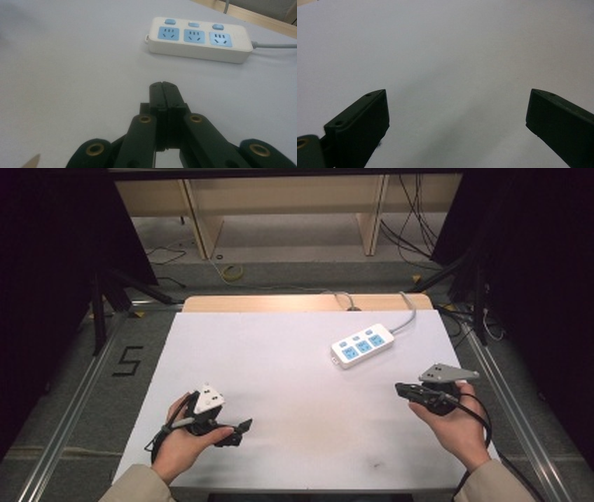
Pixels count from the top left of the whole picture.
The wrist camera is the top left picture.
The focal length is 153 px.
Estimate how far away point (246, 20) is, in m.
0.371
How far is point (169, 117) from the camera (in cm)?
8.0
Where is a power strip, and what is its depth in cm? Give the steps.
Position in the image: (198, 39)
Opposite edges: (149, 34), (251, 46)
Size in pixels = √((251 − 149)² + (46 − 34)²) = 103 px
Real size ≈ 16.3 cm
Distance = focal length × real size ÷ size in pixels = 153 × 16.3 ÷ 103 = 24.2 cm
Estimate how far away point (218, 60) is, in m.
0.252
